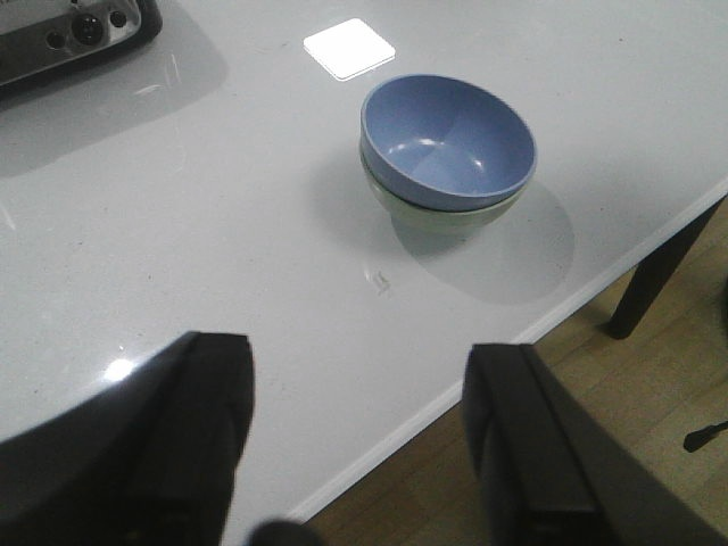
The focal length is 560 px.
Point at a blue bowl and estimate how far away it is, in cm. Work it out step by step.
Pixel: (444, 142)
Opposite edges: (361, 143), (534, 143)
Size in pixels = 534 - 361 = 173 px
Real size ≈ 13.6 cm
Depth = focal length · real size / size in pixels = 560 · 13.6 / 173 = 44.0 cm
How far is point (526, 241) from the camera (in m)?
0.448
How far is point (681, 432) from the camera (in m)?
1.137
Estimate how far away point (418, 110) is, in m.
0.469
